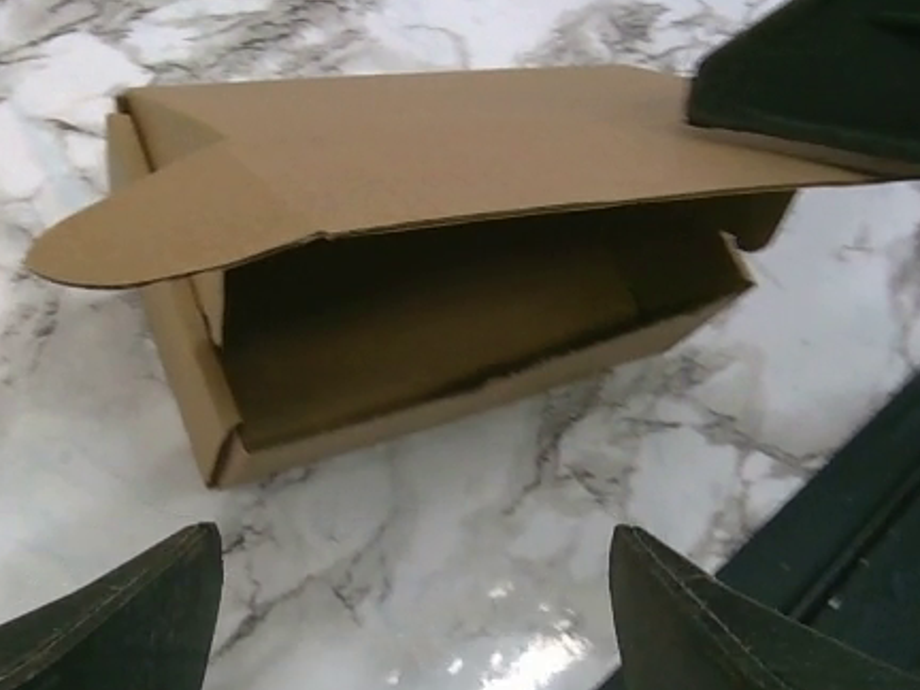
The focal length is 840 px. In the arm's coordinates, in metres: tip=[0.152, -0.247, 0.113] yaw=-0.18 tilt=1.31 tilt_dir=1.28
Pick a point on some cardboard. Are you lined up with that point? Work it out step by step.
Cardboard: at (369, 260)
Where the gripper would land if lowered straight down: (298, 642)
Offset right in the image ≈ 0.012 m
Offset up in the image ≈ 0.123 m
Image right, in the arm's axes = (cos(yaw), sin(yaw)) = (cos(-0.18), sin(-0.18)) = (0.984, -0.179)
Image up, in the arm's axes = (-sin(yaw), cos(yaw)) = (0.179, 0.984)
Move = offset right × image right + offset up × image up = 0.012 × (0.984, -0.179) + 0.123 × (0.179, 0.984) = (0.034, 0.119) m
Goal = tip + move = (0.152, -0.247) + (0.034, 0.119) = (0.186, -0.128) m
Length of the move = √(0.034² + 0.119²) = 0.124 m
Lined up (within 0.02 m)? 0.124 ≥ 0.02, so no
